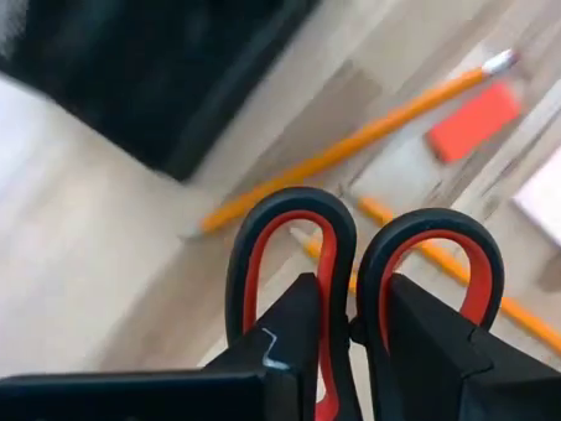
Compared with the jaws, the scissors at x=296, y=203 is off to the left.
